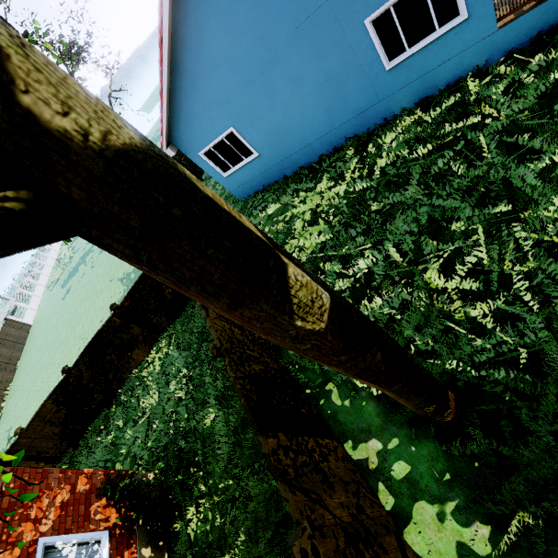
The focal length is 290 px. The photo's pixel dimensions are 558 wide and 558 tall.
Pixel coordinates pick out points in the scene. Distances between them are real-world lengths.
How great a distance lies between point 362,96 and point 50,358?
27430 mm

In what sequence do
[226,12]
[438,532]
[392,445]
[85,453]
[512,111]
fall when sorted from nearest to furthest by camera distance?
[438,532] → [392,445] → [512,111] → [226,12] → [85,453]

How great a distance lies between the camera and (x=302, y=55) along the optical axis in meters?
8.07

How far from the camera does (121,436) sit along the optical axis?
11.0 meters

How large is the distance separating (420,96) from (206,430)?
1154 cm

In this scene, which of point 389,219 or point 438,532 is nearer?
point 438,532

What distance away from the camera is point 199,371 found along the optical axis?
32.3 feet

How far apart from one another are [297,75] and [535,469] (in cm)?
1015

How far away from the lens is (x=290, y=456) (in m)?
4.41

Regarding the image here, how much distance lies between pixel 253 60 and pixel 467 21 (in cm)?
550

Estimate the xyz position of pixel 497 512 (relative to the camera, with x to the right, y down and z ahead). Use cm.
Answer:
(311, 331, 419)

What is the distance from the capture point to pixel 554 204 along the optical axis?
5439 mm

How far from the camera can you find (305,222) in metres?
9.67

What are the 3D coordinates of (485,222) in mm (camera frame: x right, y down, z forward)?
(4163, -1151, 5816)

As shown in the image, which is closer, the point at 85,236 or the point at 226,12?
the point at 85,236

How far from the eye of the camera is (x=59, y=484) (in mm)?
7222

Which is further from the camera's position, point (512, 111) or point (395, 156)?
point (395, 156)

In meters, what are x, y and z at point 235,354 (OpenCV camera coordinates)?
(-0.87, 1.53, 6.04)

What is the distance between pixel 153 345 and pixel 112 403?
10.7ft

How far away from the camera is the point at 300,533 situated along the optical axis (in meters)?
3.28

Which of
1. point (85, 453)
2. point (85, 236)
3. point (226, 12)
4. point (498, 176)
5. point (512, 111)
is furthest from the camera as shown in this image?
point (85, 453)

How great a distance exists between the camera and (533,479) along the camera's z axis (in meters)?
4.02

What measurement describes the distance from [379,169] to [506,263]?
175 inches
